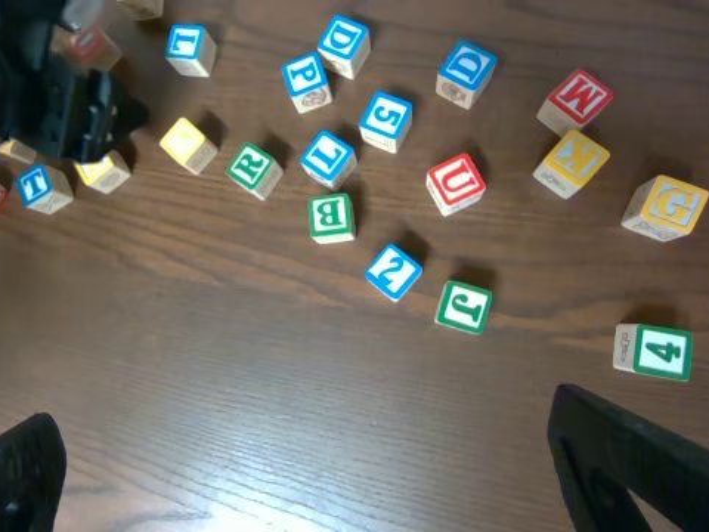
In a horizontally flipped copy of this photo, which side of the block seen at (x=666, y=206) would the green-framed cube seen at (x=463, y=311) be on: right or left? Right
Which side of the block seen at (x=666, y=206), left or right as the camera sees it, would you poke so that it slides farther from the green-framed cube seen at (x=463, y=311)? Left
